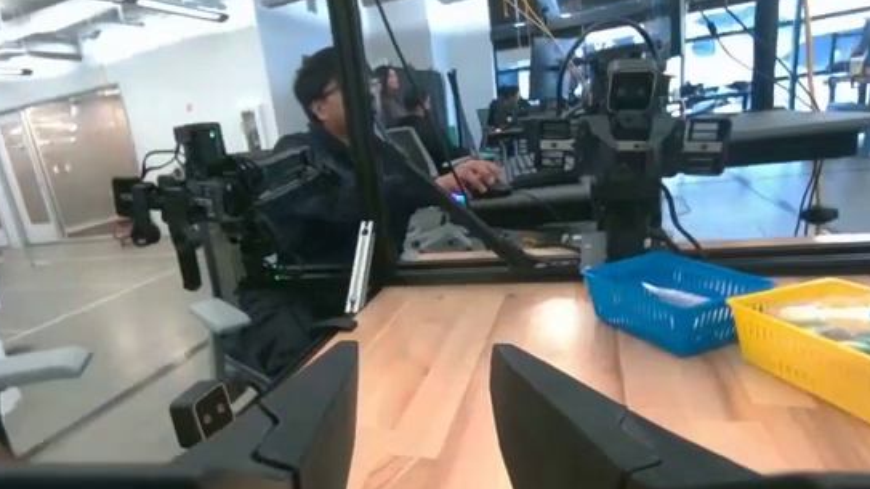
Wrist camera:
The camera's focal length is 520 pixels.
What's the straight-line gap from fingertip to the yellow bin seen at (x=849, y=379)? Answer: About 412 millimeters straight-line.
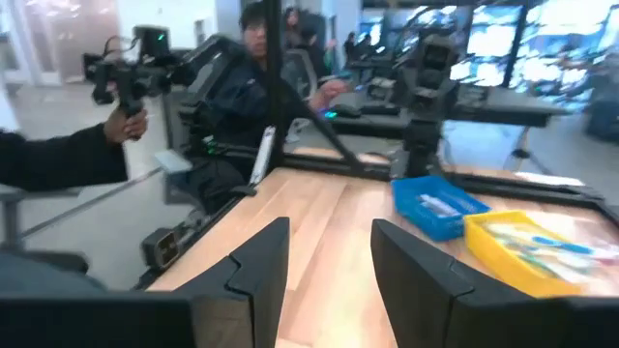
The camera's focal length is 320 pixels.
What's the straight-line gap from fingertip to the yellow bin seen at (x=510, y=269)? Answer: About 433 millimeters straight-line.
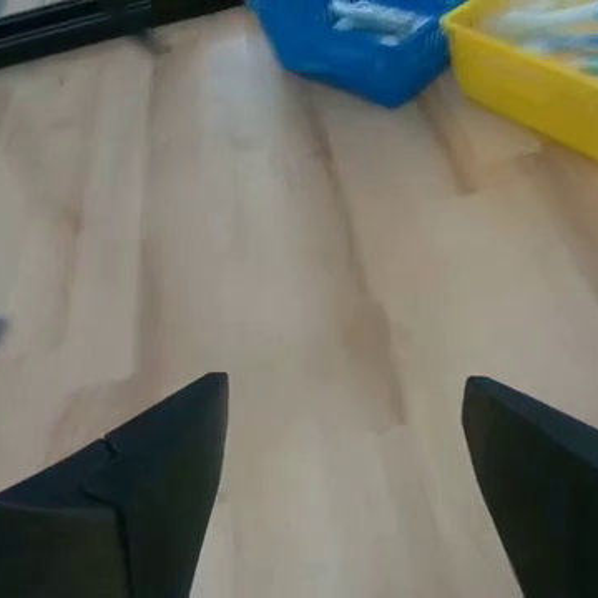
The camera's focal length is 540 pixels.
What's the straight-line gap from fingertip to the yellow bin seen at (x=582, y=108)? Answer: About 283 millimeters straight-line.
